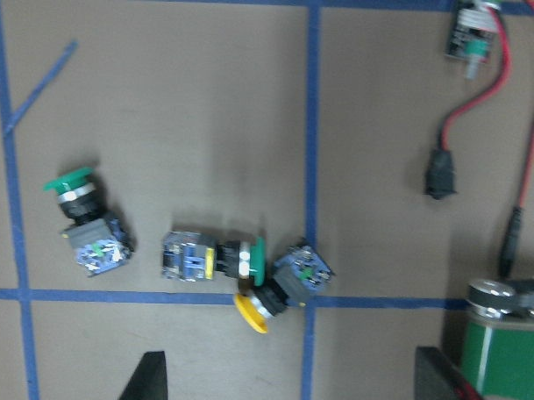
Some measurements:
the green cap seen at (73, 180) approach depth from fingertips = 14 cm.
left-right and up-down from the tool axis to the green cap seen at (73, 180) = Left 15 cm / up 6 cm.
